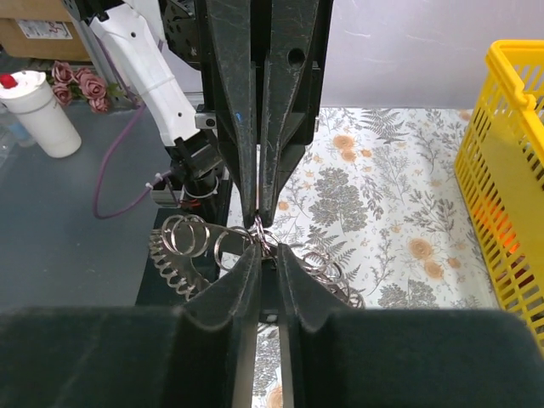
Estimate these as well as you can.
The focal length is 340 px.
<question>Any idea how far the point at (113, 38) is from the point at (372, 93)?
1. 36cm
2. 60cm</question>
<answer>2</answer>
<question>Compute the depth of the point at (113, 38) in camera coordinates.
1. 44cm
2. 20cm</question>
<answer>1</answer>
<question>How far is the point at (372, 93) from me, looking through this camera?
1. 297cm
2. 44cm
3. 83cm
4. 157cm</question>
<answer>3</answer>
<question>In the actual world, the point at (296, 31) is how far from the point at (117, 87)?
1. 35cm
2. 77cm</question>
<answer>2</answer>
